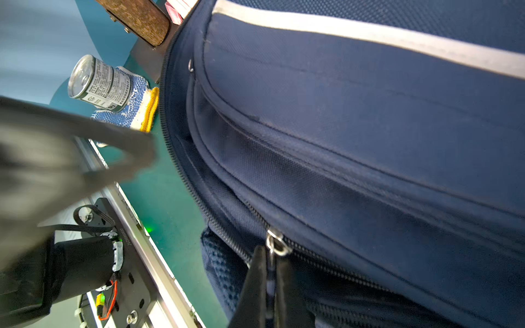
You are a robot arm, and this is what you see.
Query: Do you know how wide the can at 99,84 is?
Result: 6.9 centimeters
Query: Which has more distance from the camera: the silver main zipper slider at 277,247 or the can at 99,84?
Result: the can
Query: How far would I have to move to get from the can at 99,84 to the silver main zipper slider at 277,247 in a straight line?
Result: 39.1 centimeters
